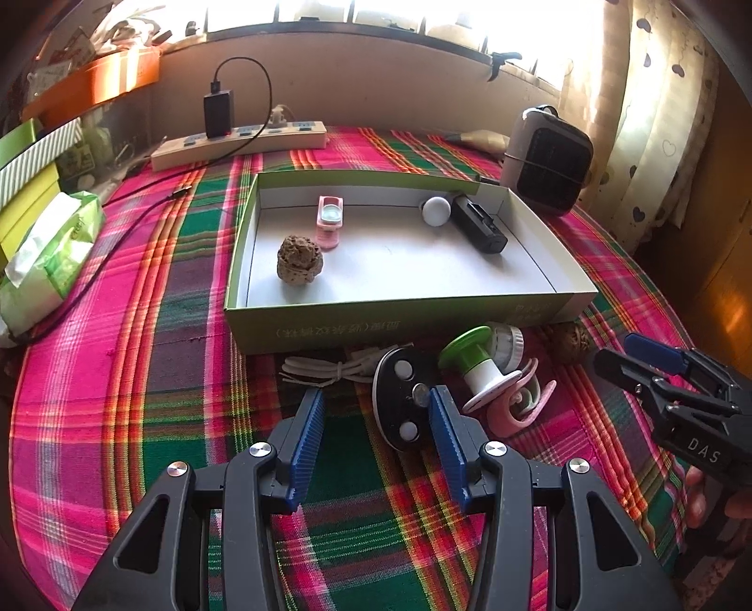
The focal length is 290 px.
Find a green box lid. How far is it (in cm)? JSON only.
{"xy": [403, 324], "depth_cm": 14.2}
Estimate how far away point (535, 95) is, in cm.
43.4
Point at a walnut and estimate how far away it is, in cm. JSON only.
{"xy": [299, 260], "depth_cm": 15.0}
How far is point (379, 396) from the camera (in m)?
0.111
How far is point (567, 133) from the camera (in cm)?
23.0
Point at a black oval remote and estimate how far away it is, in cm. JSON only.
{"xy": [400, 400], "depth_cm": 11.3}
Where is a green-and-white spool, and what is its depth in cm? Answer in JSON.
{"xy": [479, 359], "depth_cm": 12.8}
